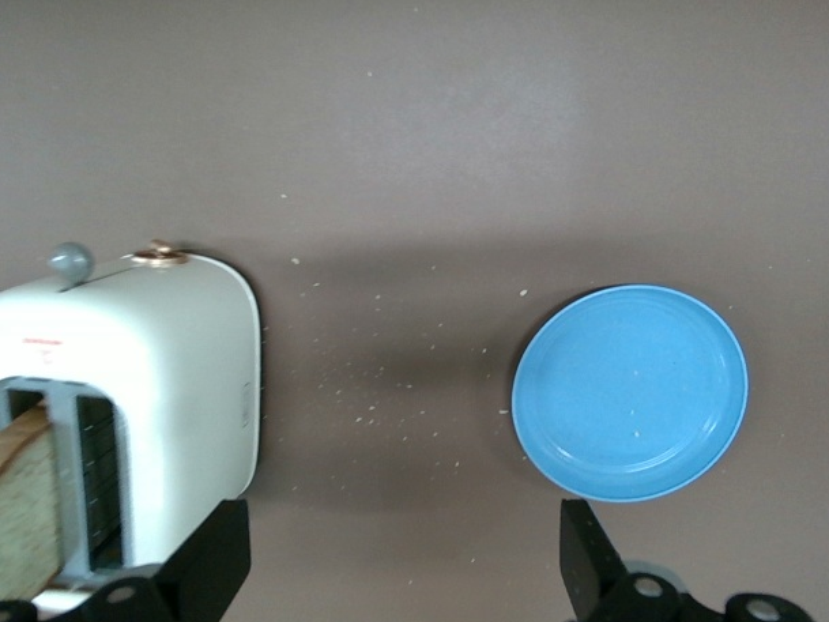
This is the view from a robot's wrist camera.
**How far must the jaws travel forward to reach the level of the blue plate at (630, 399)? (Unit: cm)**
29.9 cm

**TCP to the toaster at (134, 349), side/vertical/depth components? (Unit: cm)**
left 16.7 cm, then up 2.8 cm, then forward 14.2 cm

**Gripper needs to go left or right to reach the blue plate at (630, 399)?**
right

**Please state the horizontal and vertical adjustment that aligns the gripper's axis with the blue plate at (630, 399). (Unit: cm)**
right 17.9 cm, then down 4.3 cm

